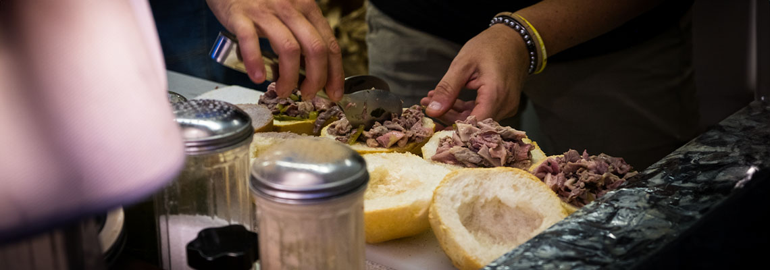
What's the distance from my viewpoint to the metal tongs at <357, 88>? 1050 mm
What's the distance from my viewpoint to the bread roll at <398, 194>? 825 mm
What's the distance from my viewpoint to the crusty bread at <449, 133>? 984 mm
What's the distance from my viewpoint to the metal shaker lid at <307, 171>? 606 mm
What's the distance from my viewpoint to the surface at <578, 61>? 1308 mm
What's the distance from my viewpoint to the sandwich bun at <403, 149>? 968 mm
